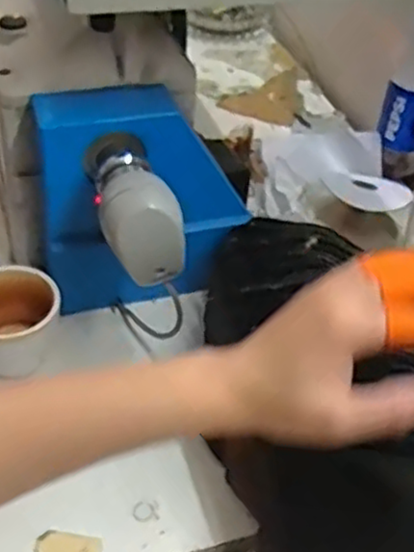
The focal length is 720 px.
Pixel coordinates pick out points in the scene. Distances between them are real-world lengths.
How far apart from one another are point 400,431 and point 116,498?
266 millimetres

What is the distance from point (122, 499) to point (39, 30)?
38.9 centimetres

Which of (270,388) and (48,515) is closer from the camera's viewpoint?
(270,388)

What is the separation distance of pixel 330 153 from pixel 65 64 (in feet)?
1.17

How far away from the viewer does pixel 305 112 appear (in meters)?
0.97

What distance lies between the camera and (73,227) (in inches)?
24.41

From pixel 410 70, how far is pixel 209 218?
28.8 centimetres

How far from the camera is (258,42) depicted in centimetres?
109.6

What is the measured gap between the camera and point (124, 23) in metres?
0.58

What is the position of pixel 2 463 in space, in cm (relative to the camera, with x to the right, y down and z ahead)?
(-10.7, 9.8, 37.8)

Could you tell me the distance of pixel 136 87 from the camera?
59.7 centimetres

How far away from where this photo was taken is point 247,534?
1.723ft

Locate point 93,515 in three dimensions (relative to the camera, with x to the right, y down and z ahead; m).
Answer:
(-0.082, 0.173, 0.524)

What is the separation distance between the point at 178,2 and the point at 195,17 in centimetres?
62.6

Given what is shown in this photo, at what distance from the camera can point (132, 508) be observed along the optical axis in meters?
0.53

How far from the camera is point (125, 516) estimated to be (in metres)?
0.53

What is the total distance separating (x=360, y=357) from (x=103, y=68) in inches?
13.97

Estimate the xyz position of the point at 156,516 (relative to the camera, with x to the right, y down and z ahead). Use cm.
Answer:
(-3.7, 17.6, 53.1)

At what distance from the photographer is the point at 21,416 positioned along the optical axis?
377mm
